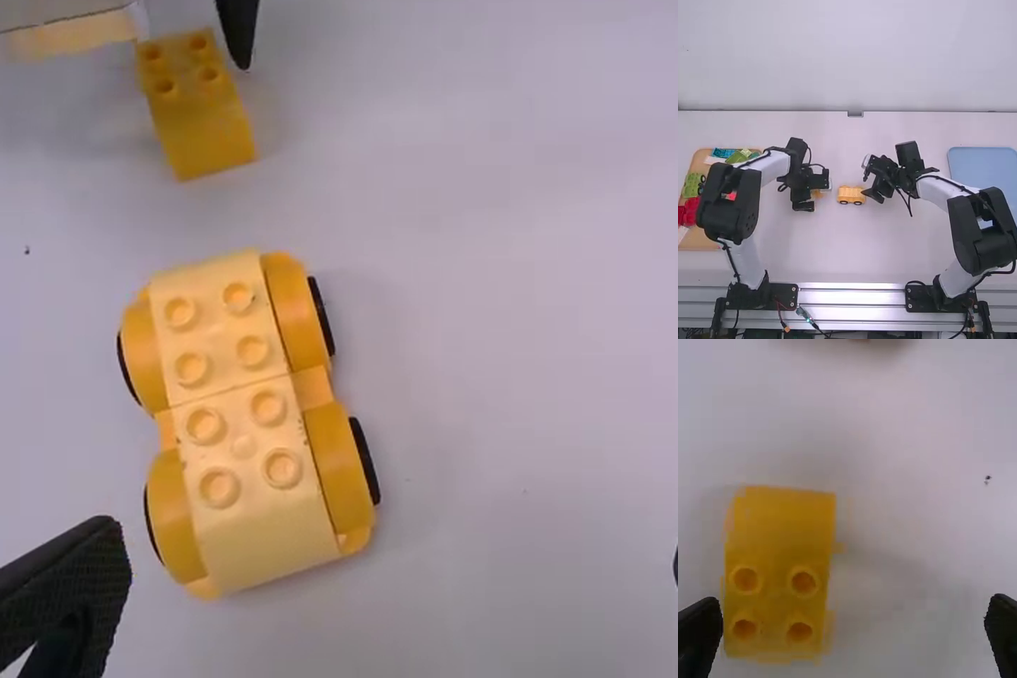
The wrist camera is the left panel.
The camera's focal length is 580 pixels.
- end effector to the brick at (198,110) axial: 0.15m.
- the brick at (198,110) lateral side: Left.
